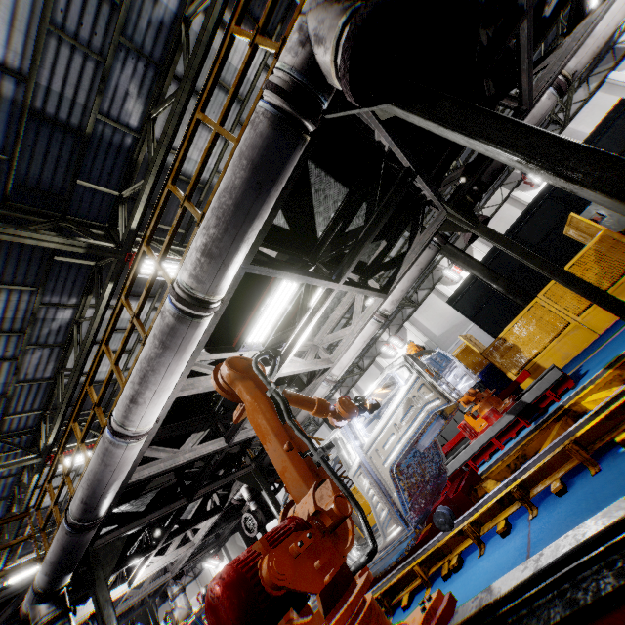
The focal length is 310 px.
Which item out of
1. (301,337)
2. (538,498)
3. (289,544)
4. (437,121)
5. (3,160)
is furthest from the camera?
(3,160)

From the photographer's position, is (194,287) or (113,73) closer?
(194,287)

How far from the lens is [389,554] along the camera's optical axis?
3.55 meters

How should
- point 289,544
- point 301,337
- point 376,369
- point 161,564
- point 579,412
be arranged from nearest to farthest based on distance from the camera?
point 289,544, point 579,412, point 301,337, point 161,564, point 376,369

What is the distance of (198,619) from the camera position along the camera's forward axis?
308 inches

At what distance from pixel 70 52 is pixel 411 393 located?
7940mm

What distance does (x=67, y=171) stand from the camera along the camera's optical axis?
6562mm

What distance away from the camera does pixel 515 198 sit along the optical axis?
72.5ft

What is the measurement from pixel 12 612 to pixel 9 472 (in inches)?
281

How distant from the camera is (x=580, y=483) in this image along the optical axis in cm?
258

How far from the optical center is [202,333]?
3449 mm

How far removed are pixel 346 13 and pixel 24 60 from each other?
6.39 meters

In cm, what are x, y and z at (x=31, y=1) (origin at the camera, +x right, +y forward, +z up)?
(-442, 492, 490)

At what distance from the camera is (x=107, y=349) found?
17.4 ft

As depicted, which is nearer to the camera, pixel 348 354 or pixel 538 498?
pixel 538 498

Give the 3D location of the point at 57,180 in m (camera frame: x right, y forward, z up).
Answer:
(-5.35, 6.54, 2.77)

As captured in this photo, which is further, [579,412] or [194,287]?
[579,412]

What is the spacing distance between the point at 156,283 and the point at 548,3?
10655 mm

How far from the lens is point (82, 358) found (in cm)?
834

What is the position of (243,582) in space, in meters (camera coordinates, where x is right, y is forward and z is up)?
(-0.29, 1.34, -1.16)

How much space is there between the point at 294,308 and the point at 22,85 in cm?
608

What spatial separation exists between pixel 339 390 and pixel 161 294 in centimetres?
2263

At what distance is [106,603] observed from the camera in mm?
5004
